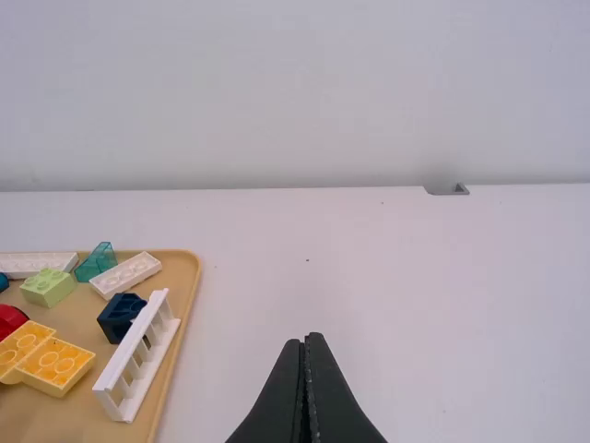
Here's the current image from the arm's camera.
Which side of the blue brick seen at x=125, y=305 do I put my fingers on to slide it farther from the gripper, right or left, in the camera view? Return JSON. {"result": "right"}
If this photo were printed as a transparency, would the green block seen at x=48, y=288 appear on the left or right when viewed face-down? Return JSON. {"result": "right"}
